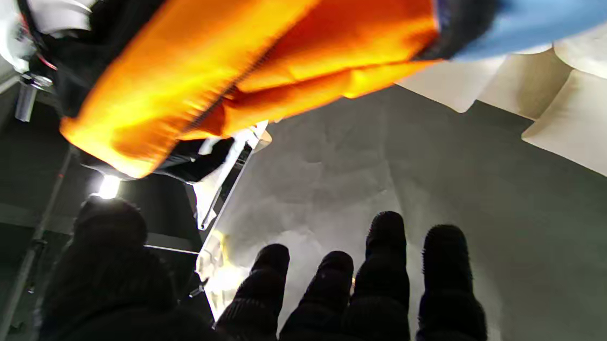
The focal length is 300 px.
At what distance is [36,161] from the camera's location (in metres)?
3.045

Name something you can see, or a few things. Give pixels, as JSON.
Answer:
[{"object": "backpack", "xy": [260, 44]}]

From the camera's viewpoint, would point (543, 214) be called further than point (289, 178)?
No

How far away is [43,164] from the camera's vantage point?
10.090 feet

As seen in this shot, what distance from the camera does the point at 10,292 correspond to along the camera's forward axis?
2.501m

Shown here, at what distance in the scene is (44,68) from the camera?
0.224 m

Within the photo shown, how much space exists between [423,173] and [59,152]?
3.956 meters

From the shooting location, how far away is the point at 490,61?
646mm

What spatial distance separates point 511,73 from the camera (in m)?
0.608

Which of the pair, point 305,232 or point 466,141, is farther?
point 305,232

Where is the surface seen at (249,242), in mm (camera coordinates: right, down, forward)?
(-198, 262, 1066)

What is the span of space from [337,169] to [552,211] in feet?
1.533

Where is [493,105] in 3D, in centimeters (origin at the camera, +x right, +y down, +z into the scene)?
(39.1, -13.3, 61.3)

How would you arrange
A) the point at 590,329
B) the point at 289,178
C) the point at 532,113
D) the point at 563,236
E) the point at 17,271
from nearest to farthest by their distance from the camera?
the point at 590,329 → the point at 563,236 → the point at 532,113 → the point at 289,178 → the point at 17,271

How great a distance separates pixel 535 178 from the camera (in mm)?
521

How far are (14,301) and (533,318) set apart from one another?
3686 millimetres

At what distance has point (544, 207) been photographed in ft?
1.635

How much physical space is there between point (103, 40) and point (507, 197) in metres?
0.626
